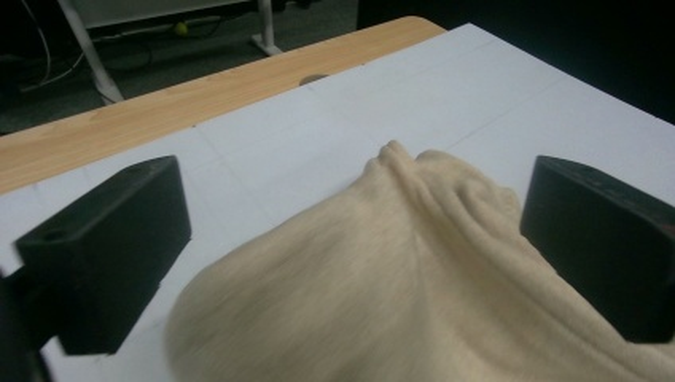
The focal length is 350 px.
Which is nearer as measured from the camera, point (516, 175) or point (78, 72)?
point (516, 175)

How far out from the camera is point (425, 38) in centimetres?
48.8

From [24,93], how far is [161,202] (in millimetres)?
1791

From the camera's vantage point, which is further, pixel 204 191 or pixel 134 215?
pixel 204 191

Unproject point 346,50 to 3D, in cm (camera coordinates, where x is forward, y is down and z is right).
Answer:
(45.2, -18.5, 1.1)

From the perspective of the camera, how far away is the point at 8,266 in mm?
208

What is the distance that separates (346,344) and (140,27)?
1.969 m

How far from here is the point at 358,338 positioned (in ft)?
0.604

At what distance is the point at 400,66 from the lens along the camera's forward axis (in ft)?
1.305

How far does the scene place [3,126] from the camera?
4.042 feet

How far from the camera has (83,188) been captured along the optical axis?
0.820 ft

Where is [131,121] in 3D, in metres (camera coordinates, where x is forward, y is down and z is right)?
(0.329, -0.067, -0.198)

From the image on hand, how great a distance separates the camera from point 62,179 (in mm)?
255

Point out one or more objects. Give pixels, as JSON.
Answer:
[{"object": "sweater", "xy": [382, 279]}]

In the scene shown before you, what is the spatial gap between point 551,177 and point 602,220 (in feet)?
0.056

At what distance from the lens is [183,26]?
1.733m

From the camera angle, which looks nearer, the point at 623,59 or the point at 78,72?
the point at 623,59

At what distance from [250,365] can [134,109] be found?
286mm
